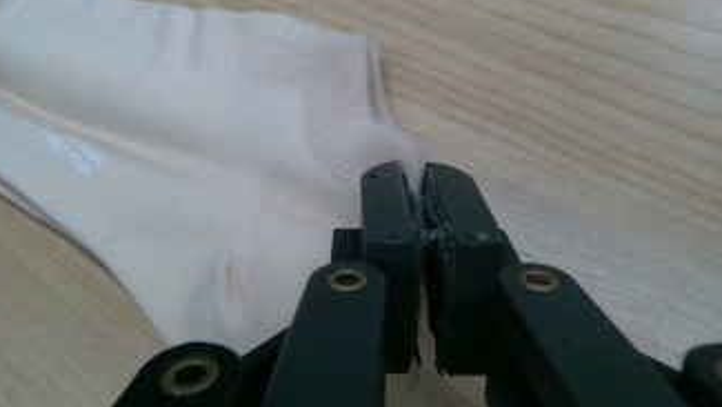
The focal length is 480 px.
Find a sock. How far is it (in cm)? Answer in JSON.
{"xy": [181, 127], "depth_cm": 12.3}
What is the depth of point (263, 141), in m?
0.113
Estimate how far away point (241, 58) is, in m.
0.131
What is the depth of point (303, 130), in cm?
11.1
